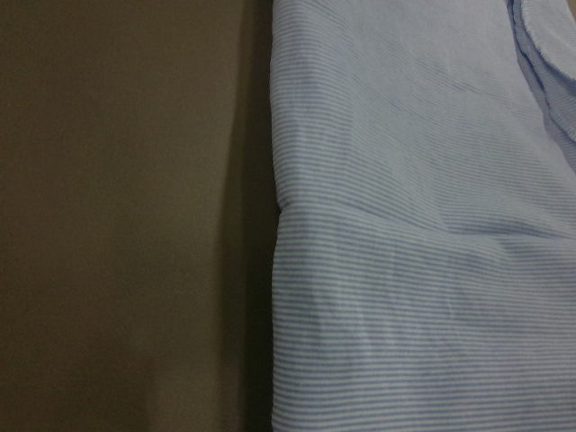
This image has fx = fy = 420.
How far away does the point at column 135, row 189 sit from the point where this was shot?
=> I'd estimate 6.5 inches.
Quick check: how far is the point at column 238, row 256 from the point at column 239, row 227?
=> About 0.5 inches apart.
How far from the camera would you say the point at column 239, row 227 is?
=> Depth: 7.3 inches.
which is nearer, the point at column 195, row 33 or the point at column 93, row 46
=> The point at column 93, row 46, by the look of it.
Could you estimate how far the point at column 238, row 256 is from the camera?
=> Depth: 7.2 inches.
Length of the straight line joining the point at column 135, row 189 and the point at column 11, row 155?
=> Roughly 1.7 inches.
